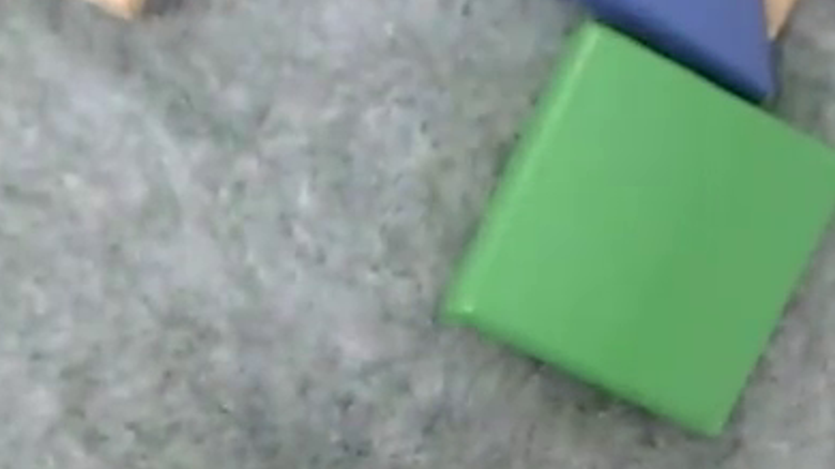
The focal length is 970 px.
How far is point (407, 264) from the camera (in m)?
0.115
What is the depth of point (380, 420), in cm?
11.8
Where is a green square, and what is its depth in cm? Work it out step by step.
Location: (656, 221)
Edges: (576, 373), (720, 91)
Size in pixels = √((720 − 576)² + (373 − 91)²) = 317 px
Physical size ≈ 3.5 cm
Distance from the camera = focal length × physical size / size in pixels = 970 × 3.5 / 317 = 10.7 cm
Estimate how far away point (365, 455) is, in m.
0.118
